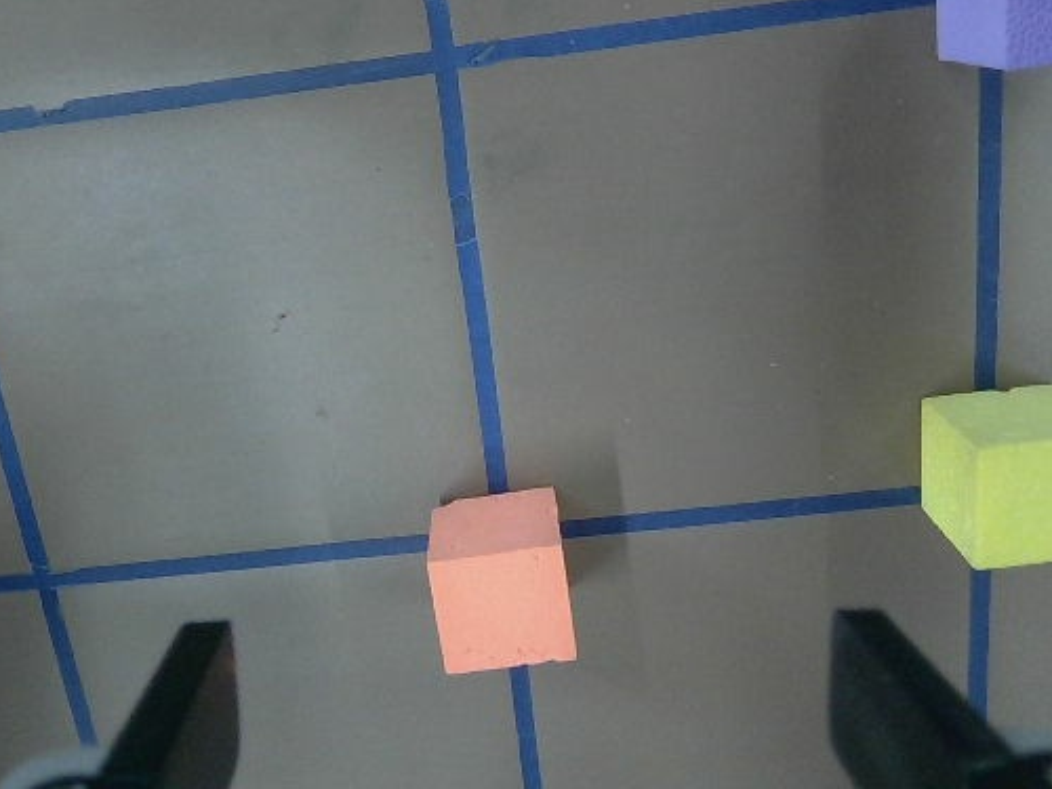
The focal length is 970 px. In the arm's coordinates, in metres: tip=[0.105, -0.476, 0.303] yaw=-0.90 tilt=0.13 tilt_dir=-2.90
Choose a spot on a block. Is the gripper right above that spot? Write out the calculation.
Block: pixel (495, 548)
Going straight down, the gripper lands at: (517, 268)
Offset right in the image ≈ -0.010 m
Offset up in the image ≈ -0.121 m
Image right, in the arm's axes = (cos(yaw), sin(yaw)) = (cos(-0.90), sin(-0.90)) = (0.622, -0.783)
Image up, in the arm's axes = (-sin(yaw), cos(yaw)) = (0.783, 0.622)
Move = offset right × image right + offset up × image up = -0.010 × (0.622, -0.783) + (-0.121) × (0.783, 0.622) = (-0.101, -0.067) m
Goal = tip + move = (0.105, -0.476) + (-0.101, -0.067) = (0.004, -0.543) m
Distance to move = √((-0.101)² + (-0.067)²) = 0.121 m
Lined up (within 0.02 m)? 0.121 ≥ 0.02, so no
